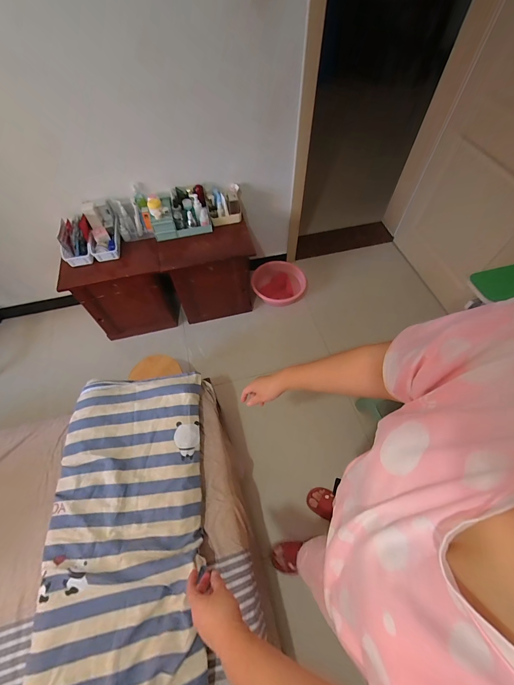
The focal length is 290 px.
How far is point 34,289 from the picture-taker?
1626 mm

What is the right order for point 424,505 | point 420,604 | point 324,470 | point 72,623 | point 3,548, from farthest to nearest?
point 324,470 → point 3,548 → point 72,623 → point 424,505 → point 420,604

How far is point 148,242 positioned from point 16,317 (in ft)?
3.25

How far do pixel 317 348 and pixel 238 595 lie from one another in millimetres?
1503

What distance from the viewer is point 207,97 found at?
39.81 inches

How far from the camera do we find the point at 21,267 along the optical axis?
1.52 m

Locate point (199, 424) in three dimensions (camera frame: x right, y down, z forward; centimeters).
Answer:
(-19.8, 28.1, 98.6)

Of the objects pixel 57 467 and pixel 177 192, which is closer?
pixel 57 467

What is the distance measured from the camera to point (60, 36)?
85.1 cm

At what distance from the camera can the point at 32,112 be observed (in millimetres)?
1003

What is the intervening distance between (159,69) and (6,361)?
5.104 feet

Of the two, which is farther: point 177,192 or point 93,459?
point 177,192

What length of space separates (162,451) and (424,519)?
83.4 centimetres

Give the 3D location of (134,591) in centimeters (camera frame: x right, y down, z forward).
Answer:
(-31.1, 63.4, 73.3)

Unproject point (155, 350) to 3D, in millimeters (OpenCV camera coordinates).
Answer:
(-616, 51, 1743)

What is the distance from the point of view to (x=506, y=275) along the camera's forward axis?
955 millimetres

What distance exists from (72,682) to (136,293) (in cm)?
128.3

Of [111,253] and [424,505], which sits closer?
[424,505]

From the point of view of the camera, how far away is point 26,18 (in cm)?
81.1

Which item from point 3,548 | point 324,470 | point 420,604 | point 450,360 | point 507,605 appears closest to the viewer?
point 507,605

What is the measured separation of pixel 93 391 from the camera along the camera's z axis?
3.408 ft

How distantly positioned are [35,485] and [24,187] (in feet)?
3.92

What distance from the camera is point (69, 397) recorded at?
167.9 cm
